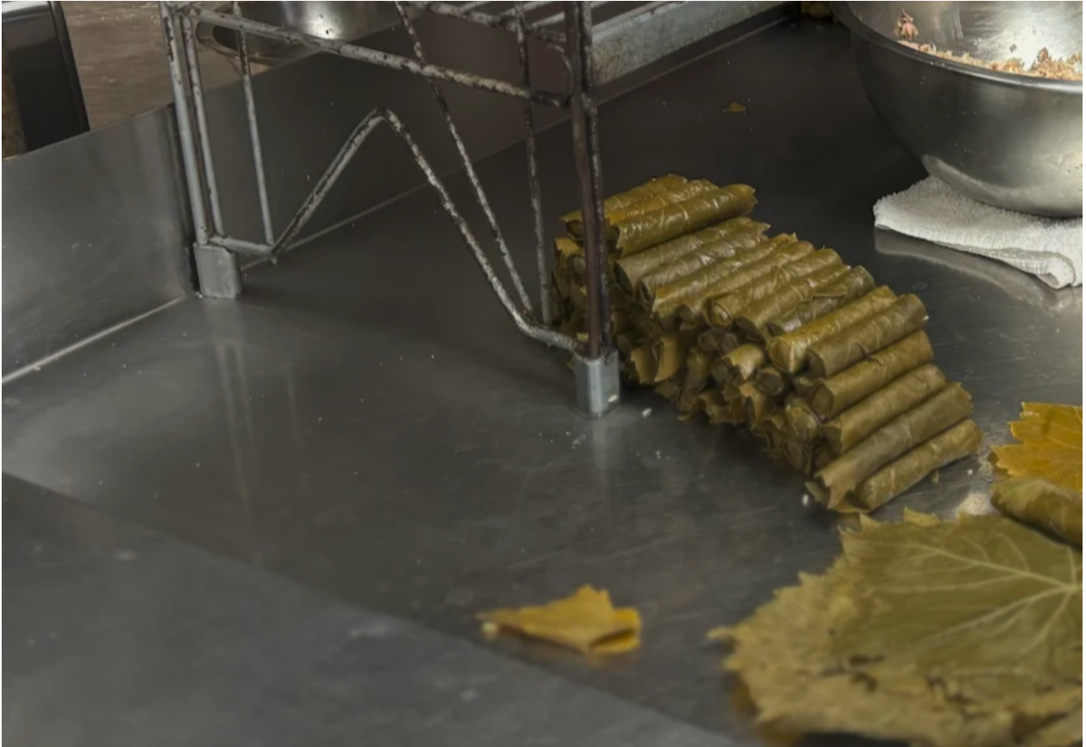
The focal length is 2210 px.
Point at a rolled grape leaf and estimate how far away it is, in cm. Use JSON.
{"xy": [894, 442], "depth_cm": 136.5}
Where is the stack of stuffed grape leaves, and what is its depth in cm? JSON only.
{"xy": [770, 338], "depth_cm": 139.0}
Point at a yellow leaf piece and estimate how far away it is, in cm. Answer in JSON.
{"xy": [574, 622], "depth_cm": 126.0}
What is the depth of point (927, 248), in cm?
168.4
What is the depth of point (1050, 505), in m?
1.277
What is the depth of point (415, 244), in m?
1.714
